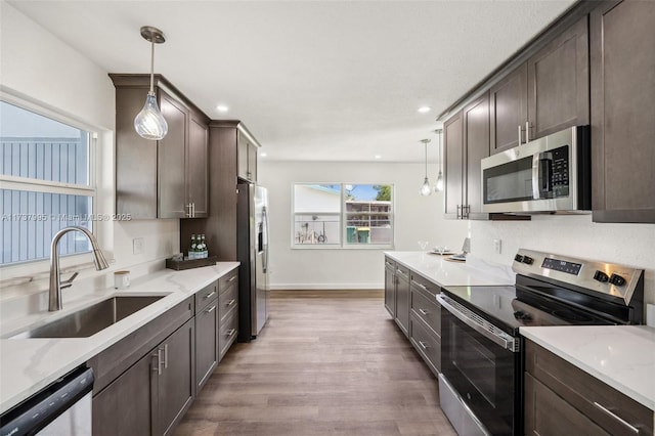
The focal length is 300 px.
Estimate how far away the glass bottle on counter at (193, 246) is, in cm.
304.7
